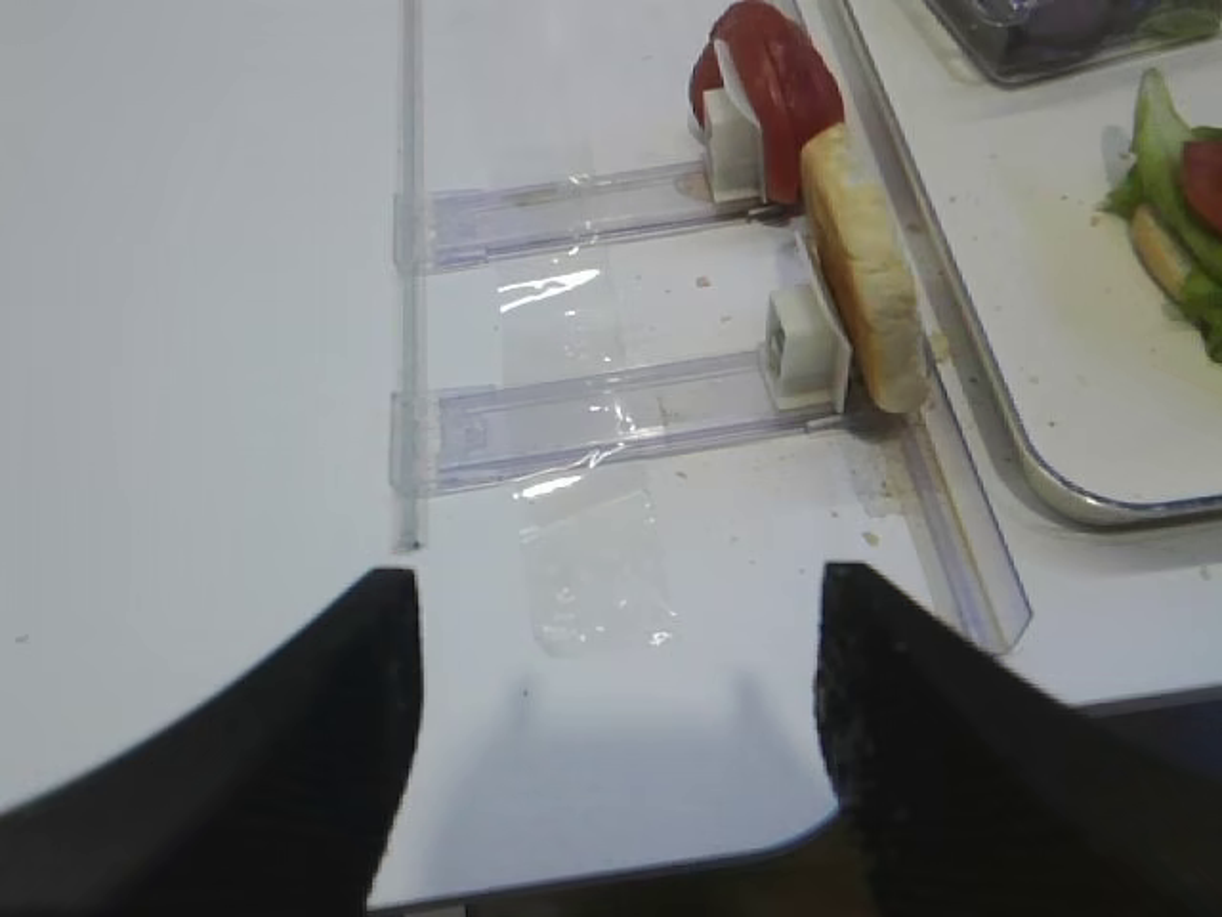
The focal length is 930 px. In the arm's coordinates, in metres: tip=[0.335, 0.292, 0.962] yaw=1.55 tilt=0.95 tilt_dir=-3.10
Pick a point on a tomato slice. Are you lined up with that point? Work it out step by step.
Tomato slice: at (1194, 180)
Where the gripper would land, going straight down: (670, 835)
Gap right in the image ≈ 0.185 m
Gap up in the image ≈ 0.191 m
Image right, in the arm's axes = (cos(yaw), sin(yaw)) = (cos(1.55), sin(1.55)) = (0.021, 1.000)
Image up, in the arm's axes = (-sin(yaw), cos(yaw)) = (-1.000, 0.021)
Move = gap right · image right + gap up · image up = 0.185 · (0.021, 1.000) + 0.191 · (-1.000, 0.021) = (-0.187, 0.189) m
New position = tip + move = (0.335, 0.292) + (-0.187, 0.189) = (0.148, 0.481) m
Distance to move = √((-0.187)² + 0.189²) = 0.266 m
Lined up (within 0.02 m)? 0.266 ≥ 0.02, so no
